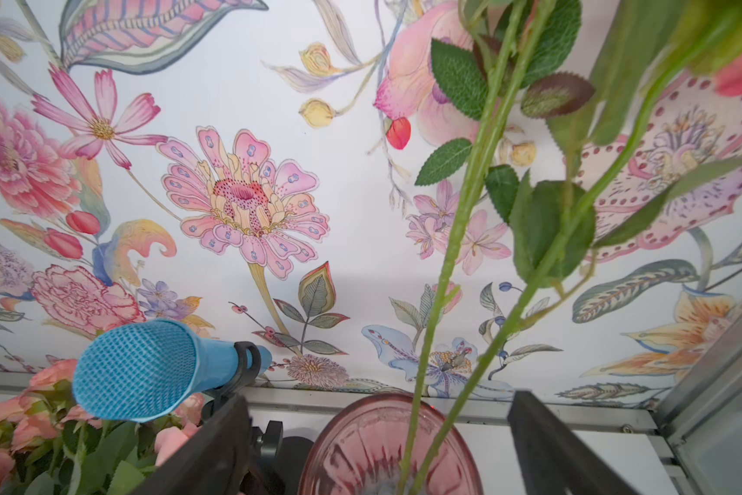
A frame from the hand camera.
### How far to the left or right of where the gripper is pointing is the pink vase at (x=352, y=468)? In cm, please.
left 1.7

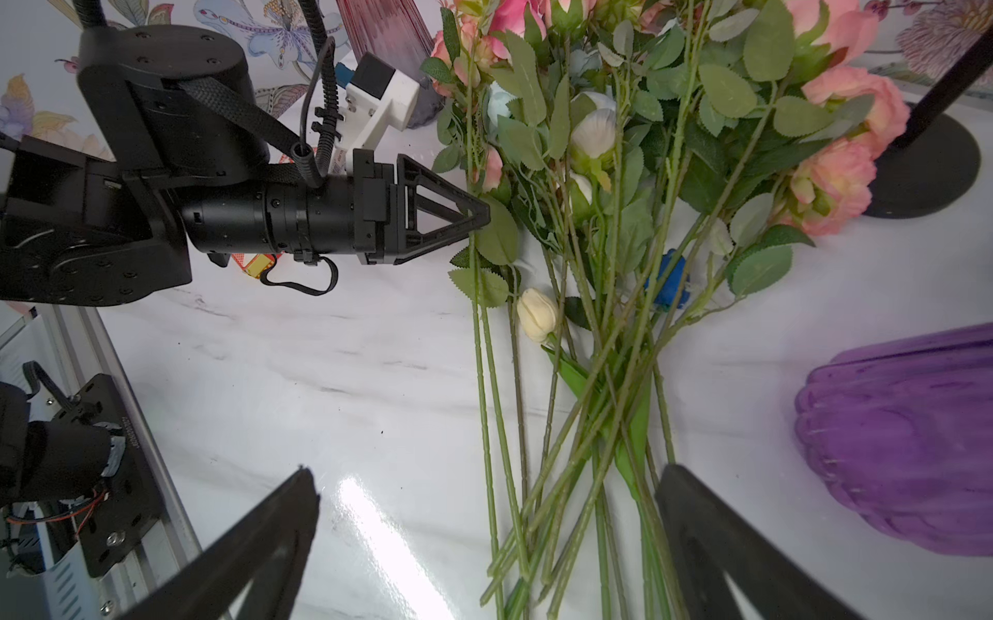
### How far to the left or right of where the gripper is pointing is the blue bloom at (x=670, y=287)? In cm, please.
right 14.3

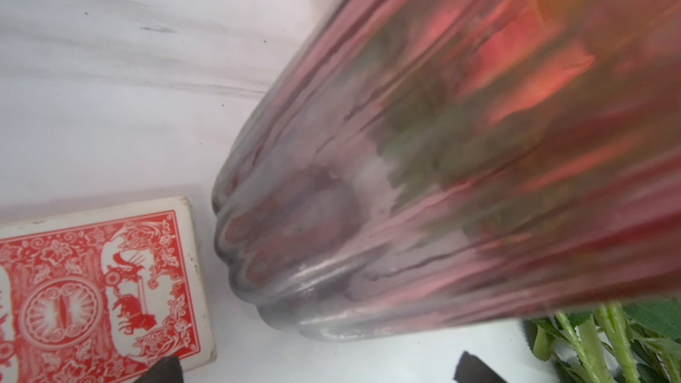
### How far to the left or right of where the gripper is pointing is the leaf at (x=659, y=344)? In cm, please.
right 24.7

